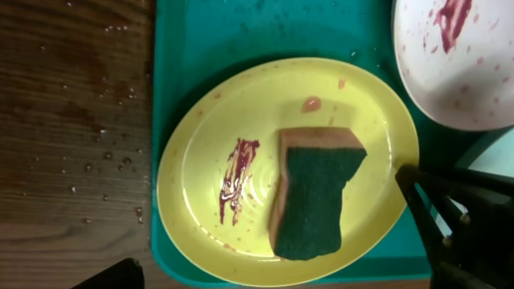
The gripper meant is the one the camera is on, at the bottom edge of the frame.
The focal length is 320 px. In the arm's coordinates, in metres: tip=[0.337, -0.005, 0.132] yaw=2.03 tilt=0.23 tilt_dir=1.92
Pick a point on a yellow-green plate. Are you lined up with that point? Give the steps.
Yellow-green plate: pixel (251, 106)
Where the gripper would land: (239, 120)
Gap right in the picture ≈ 0.009 m
Gap up in the picture ≈ 0.009 m
Picture right, in the arm's axes = (cos(yaw), sin(yaw)) = (cos(2.03), sin(2.03)) = (-0.443, 0.896)
Picture up, in the arm's axes = (-sin(yaw), cos(yaw)) = (-0.896, -0.443)
Move = gap right × picture right + gap up × picture up = 0.009 × (-0.443, 0.896) + 0.009 × (-0.896, -0.443) = (-0.012, 0.004) m
Target = tip + move = (0.337, -0.005) + (-0.012, 0.004) = (0.325, -0.001) m
Distance to move = √((-0.012)² + 0.004²) = 0.013 m
Lined up (within 0.02 m)? 0.013 < 0.02, so yes
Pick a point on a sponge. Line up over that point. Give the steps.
Sponge: pixel (322, 151)
Where the gripper would land: (239, 120)
Gap right in the picture ≈ 0.049 m
Gap up in the picture ≈ -0.015 m
Picture right, in the arm's axes = (cos(yaw), sin(yaw)) = (cos(2.03), sin(2.03)) = (-0.443, 0.896)
Picture up, in the arm's axes = (-sin(yaw), cos(yaw)) = (-0.896, -0.443)
Move = gap right × picture right + gap up × picture up = 0.049 × (-0.443, 0.896) + (-0.015) × (-0.896, -0.443) = (-0.008, 0.051) m
Target = tip + move = (0.337, -0.005) + (-0.008, 0.051) = (0.329, 0.046) m
Distance to move = √((-0.008)² + 0.051²) = 0.052 m
Lined up already (within 0.02 m)? 0.052 ≥ 0.02, so no
